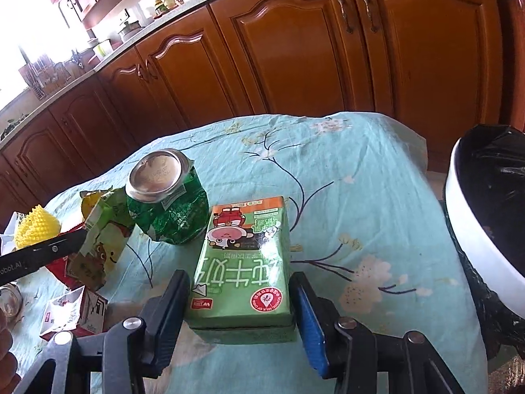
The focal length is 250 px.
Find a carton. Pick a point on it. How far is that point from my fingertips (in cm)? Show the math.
Where the fingertips would meet: pixel (239, 281), depth: about 12.9 cm
Carton: pixel (239, 300), depth: about 10.2 cm
Ahead = object depth - fingertip depth = 10.2 - 12.9 = -2.7 cm
Right of the fingertips: about 0.0 cm
Down from the fingertips: about 0.1 cm
Distance = sqrt(ahead^2 + right^2 + down^2) = sqrt((-2.7)^2 + 0.0^2 + 0.1^2) = 2.7 cm
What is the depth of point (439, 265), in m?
0.123
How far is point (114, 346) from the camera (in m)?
0.062
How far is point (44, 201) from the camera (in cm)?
104.0
